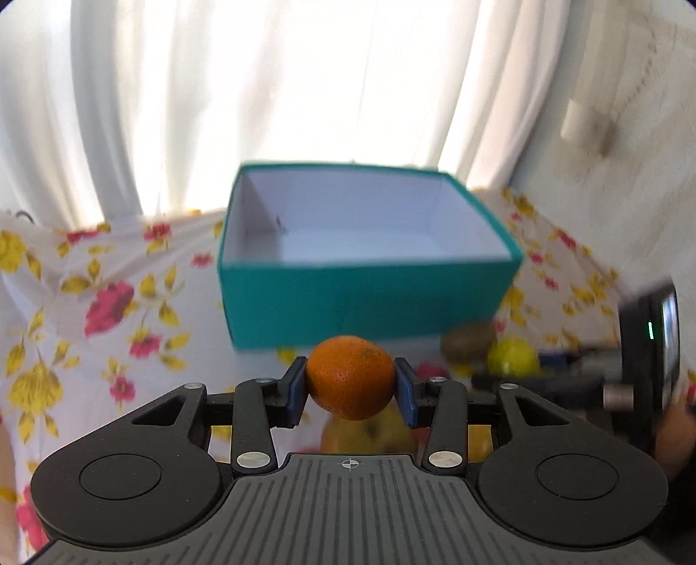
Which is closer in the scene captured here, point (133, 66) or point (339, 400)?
point (339, 400)

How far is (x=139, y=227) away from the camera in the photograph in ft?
1.368

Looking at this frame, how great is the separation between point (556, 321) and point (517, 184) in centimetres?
43.6

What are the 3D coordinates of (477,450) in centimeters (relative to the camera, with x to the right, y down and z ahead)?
(9.7, 12.2, 20.7)

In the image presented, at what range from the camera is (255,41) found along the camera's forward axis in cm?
32.4

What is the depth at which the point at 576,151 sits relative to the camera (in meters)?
0.499

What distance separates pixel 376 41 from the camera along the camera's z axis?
0.374 metres

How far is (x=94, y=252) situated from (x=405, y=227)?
465 mm

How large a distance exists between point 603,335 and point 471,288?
0.283m

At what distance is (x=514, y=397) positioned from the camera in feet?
0.275

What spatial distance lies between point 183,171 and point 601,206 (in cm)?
74.4

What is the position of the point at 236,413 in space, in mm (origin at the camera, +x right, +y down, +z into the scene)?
(-30, 34, 79)

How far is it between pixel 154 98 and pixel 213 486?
45.4 centimetres

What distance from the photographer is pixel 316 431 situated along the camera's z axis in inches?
9.96

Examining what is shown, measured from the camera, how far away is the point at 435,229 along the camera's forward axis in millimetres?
478

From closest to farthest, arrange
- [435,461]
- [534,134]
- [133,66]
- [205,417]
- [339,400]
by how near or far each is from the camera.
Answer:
[435,461] → [205,417] → [339,400] → [133,66] → [534,134]

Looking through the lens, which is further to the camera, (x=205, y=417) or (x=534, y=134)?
(x=534, y=134)

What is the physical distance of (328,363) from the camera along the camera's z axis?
117 mm

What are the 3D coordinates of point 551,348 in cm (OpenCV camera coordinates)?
(25.5, 7.7, 34.5)

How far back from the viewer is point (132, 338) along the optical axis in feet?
0.951

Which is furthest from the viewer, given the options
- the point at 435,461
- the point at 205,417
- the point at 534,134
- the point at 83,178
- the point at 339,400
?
the point at 534,134

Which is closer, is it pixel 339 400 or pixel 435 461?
pixel 435 461

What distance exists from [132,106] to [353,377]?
44.5 cm
